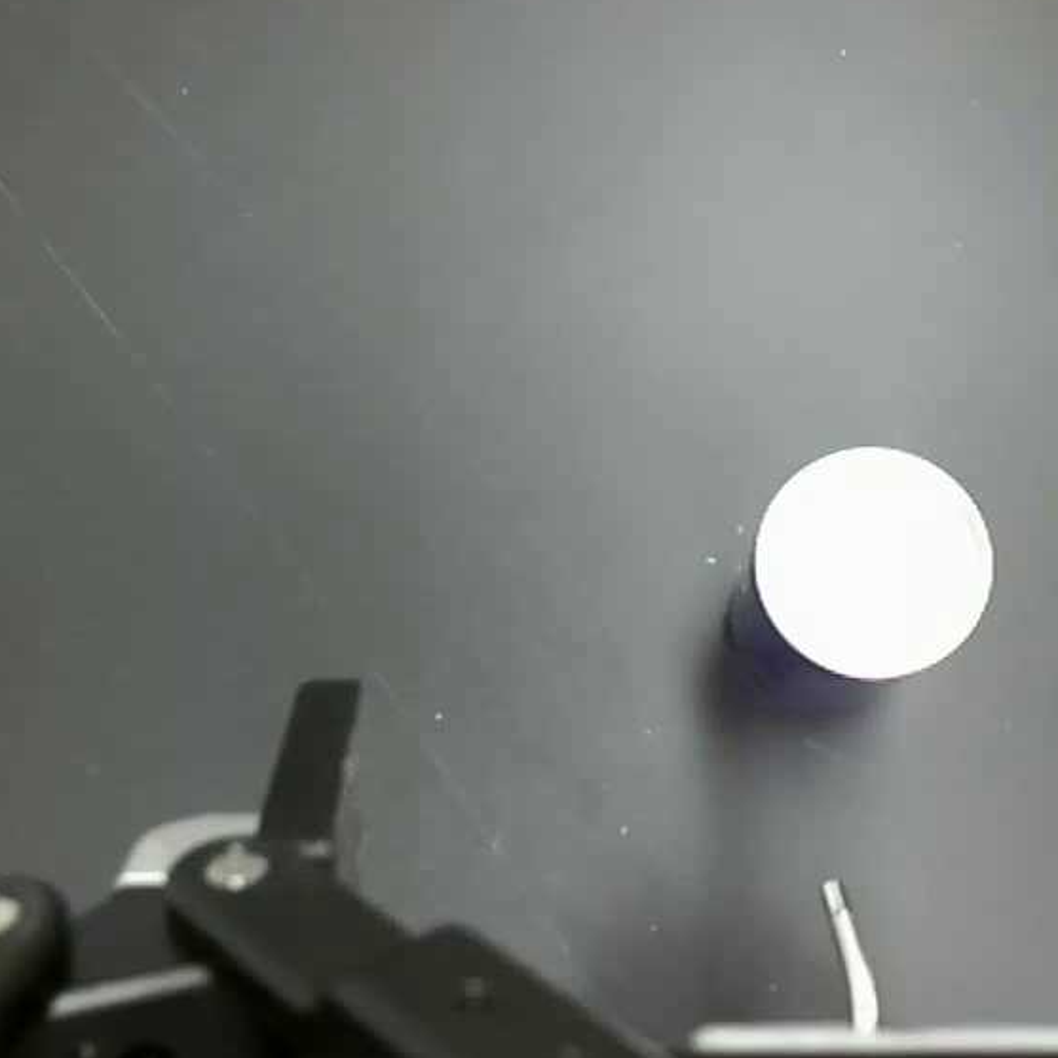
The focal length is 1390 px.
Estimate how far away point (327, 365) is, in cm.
45.0
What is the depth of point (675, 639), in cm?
42.3
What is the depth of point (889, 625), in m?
0.312
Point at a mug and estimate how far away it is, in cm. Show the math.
Location: (874, 561)
Edges: (756, 534), (980, 620)
Apparent size = √((980 − 756)² + (620 − 534)²) = 240 px
True size ≈ 5.3 cm
Depth = focal length × true size / apparent size = 1390 × 5.3 / 240 = 30.7 cm
